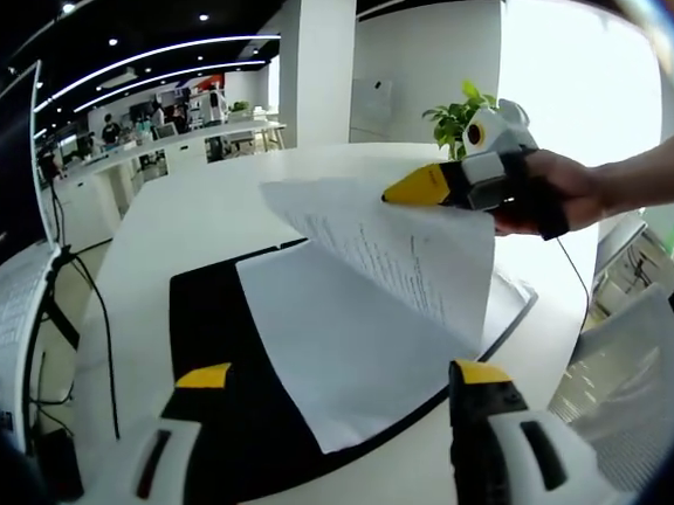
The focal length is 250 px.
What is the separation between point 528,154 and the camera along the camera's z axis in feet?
0.513

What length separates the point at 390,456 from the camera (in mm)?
148

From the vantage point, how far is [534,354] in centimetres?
21.3

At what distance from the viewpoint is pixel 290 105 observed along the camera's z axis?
2.517 meters

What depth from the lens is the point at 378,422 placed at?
0.174 m

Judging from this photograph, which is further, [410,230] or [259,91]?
[259,91]

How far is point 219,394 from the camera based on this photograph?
0.075 m

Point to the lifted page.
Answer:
(397, 255)

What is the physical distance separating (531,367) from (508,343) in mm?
47

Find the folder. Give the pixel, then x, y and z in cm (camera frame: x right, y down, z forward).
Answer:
(199, 312), at (-17.4, 7.6, 27.1)

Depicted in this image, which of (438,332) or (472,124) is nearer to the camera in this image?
(472,124)

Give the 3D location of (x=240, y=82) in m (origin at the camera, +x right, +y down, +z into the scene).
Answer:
(-2.833, -4.939, 5.530)

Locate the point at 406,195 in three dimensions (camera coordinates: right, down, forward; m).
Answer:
(0.051, -0.042, 0.174)

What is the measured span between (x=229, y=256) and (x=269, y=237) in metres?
0.079

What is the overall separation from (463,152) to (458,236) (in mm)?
773

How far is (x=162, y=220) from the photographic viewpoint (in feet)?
1.576

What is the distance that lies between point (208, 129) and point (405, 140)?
246.4 centimetres

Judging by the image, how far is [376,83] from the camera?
9.124ft

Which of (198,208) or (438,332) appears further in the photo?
(198,208)
